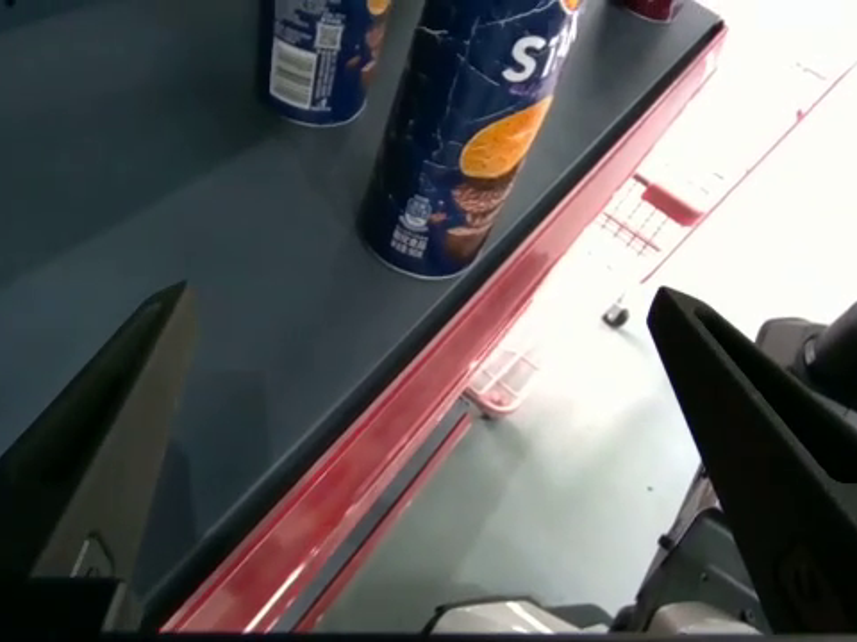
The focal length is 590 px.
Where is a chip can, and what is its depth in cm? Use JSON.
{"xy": [493, 43], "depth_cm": 19.7}
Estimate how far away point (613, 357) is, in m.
1.511
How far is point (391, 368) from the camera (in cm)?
26.0
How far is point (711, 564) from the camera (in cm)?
39.5
